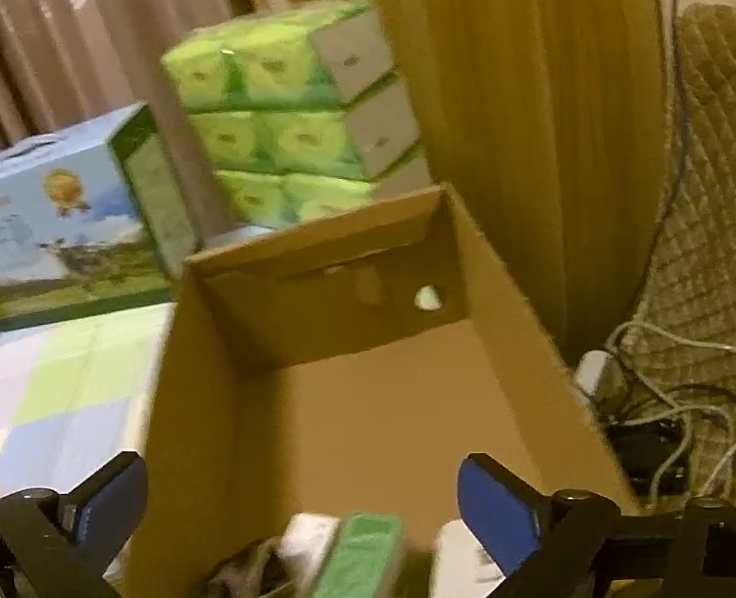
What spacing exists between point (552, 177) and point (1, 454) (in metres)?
0.76

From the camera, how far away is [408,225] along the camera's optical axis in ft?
1.52

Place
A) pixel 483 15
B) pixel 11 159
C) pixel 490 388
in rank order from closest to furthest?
pixel 490 388 → pixel 11 159 → pixel 483 15

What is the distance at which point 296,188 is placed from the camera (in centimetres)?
66.5

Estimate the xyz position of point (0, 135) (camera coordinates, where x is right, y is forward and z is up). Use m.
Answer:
(-0.914, 1.326, 0.423)

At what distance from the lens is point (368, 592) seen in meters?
0.28

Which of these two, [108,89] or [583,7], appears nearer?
[583,7]

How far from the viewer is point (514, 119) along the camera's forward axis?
0.77 metres

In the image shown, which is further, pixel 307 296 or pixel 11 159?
pixel 11 159

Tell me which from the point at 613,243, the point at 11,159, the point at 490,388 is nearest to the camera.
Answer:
the point at 490,388

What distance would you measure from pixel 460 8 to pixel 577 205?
1.099 feet

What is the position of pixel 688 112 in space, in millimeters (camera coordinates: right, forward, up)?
(400, 668, 229)

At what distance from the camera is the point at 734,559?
7.4 cm

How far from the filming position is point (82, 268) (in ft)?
2.10

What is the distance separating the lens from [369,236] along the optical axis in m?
0.46

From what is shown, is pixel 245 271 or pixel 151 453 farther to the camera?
pixel 245 271

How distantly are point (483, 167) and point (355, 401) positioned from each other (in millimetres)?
431

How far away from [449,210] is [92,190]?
366 millimetres

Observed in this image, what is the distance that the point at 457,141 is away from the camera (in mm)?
763

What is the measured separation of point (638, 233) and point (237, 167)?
624mm

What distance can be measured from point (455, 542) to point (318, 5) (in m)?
0.47

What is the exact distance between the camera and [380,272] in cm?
48.3

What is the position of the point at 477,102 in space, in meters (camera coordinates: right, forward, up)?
(0.140, 0.745, 0.245)
